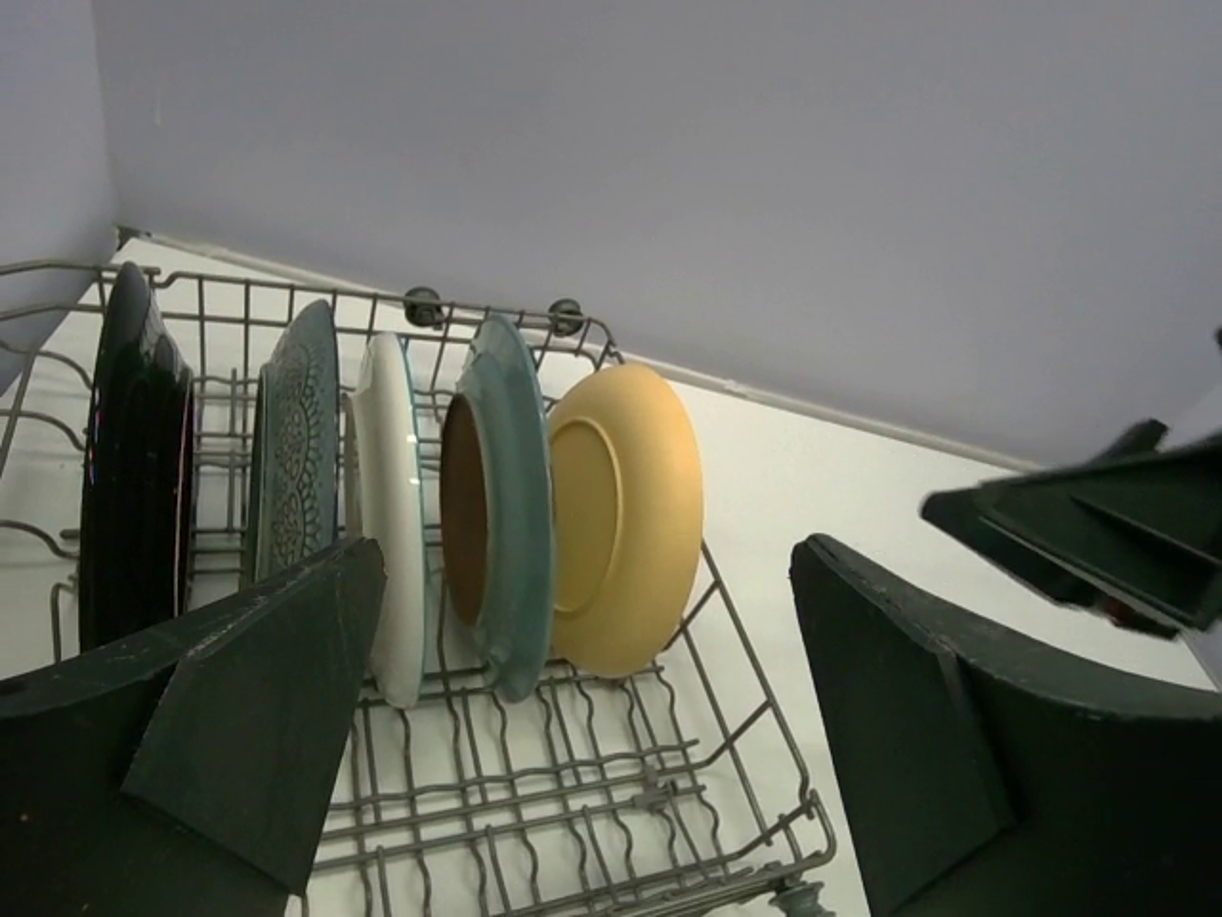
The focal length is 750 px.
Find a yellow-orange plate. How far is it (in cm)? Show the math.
Location: (625, 453)
Edges: (623, 365), (629, 673)
Size in the image = √((629 - 623)² + (673 - 365)²) = 308 px
True size ≈ 17.6 cm
Distance = focal length · true size / size in the image = 750 · 17.6 / 308 = 42.9 cm
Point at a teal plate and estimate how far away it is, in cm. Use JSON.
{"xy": [499, 539], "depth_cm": 35.7}
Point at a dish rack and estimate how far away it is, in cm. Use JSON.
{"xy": [592, 797], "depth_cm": 44.3}
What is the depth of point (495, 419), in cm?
37.3
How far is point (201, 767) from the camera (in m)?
0.087
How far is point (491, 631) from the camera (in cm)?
38.2
